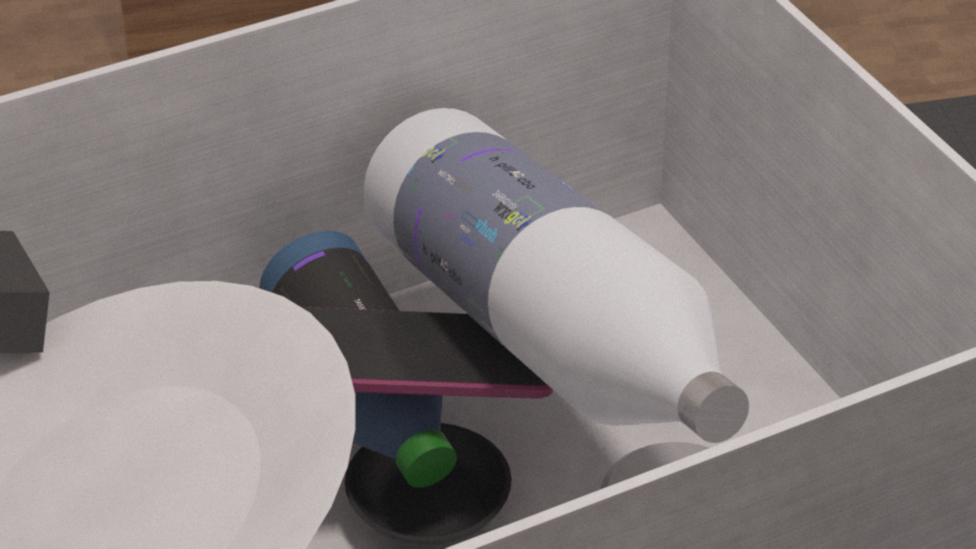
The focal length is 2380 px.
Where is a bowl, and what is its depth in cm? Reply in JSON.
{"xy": [436, 502], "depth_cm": 131.2}
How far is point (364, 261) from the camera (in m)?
1.346
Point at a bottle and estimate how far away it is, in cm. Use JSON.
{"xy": [551, 276], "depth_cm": 118.6}
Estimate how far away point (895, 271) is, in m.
1.281
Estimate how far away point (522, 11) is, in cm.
137.0
